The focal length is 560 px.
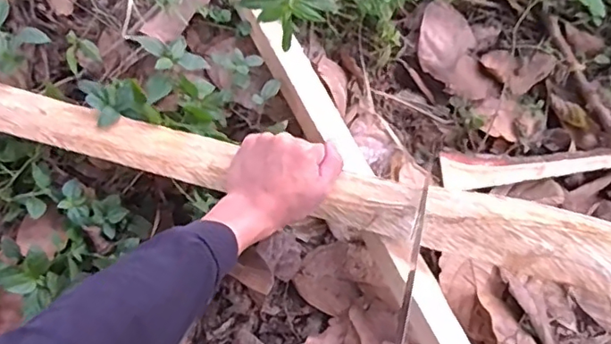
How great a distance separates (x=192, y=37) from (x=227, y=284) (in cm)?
29.5

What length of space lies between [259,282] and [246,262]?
31 millimetres

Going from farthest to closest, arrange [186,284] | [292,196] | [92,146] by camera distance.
[92,146] > [292,196] > [186,284]

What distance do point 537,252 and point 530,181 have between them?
6.23 inches

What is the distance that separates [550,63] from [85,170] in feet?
1.892

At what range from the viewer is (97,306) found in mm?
354

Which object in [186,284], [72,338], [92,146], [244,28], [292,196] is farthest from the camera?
[244,28]

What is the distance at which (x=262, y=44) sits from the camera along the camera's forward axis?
0.646m

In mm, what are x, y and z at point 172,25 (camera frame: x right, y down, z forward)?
(-155, -168, 661)

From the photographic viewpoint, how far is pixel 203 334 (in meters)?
0.611

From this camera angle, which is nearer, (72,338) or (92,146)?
(72,338)

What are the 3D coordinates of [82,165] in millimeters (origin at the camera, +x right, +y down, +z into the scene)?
(-257, -6, 637)

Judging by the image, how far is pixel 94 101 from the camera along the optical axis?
583 millimetres

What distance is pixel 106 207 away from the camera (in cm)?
60.1

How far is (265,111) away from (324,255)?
0.605ft

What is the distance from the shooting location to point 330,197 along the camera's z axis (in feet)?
1.844

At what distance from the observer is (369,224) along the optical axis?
1.861 feet

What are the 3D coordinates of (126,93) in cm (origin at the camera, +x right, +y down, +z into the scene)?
(-19.0, -8.2, 59.5)

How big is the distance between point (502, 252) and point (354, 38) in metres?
0.316

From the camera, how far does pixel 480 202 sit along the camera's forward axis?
21.81 inches

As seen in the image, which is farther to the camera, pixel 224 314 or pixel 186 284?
pixel 224 314

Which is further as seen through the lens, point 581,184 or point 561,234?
point 581,184

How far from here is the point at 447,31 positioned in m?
0.713
